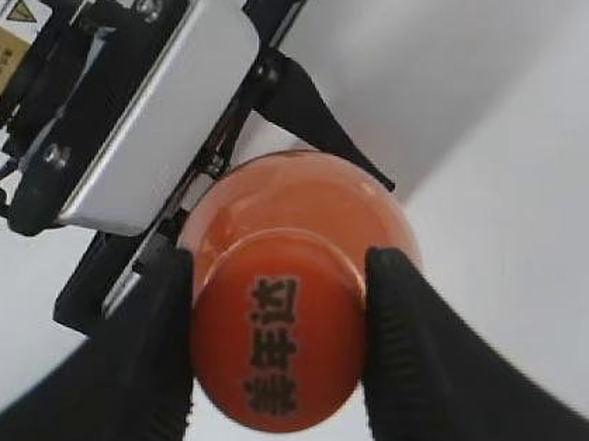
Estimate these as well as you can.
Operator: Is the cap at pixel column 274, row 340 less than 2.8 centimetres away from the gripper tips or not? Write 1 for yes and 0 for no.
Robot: 1
